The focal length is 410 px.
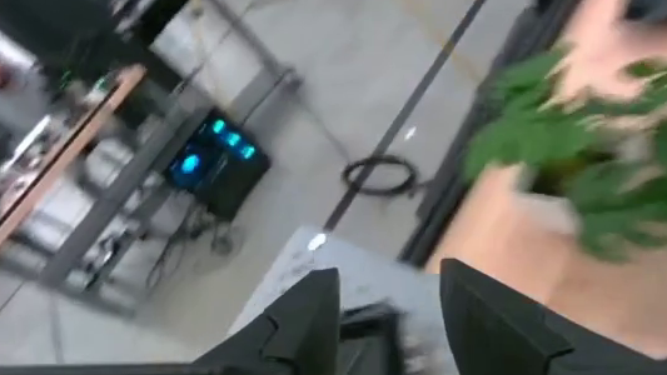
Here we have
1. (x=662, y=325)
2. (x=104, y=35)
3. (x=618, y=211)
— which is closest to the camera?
(x=618, y=211)

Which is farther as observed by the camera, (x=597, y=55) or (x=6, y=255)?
(x=6, y=255)

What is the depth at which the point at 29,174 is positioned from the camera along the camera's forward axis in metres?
2.231

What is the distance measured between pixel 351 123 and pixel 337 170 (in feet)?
1.085

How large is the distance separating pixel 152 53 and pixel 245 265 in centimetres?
131.7

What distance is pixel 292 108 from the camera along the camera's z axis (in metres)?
2.726

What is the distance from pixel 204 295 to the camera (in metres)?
2.085

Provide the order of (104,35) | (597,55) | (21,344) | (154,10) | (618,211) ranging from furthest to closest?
(21,344)
(154,10)
(104,35)
(597,55)
(618,211)

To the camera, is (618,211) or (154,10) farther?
(154,10)

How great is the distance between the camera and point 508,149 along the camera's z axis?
246mm

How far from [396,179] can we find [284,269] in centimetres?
152.1

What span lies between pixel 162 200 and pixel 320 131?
40.87 inches

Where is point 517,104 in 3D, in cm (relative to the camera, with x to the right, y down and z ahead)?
(11.6, -5.2, 25.3)

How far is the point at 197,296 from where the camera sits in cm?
211.6

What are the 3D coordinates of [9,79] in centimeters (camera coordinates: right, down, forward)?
(-184.0, -61.3, 236.9)

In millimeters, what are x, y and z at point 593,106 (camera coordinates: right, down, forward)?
(181, -56, 275)

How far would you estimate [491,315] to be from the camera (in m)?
0.072

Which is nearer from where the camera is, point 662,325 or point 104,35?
point 662,325

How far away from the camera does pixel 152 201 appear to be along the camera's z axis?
2.468m

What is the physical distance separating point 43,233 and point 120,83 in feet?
4.023

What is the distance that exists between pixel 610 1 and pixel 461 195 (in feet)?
0.909

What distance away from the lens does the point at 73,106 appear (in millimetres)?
2259

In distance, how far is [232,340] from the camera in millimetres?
65
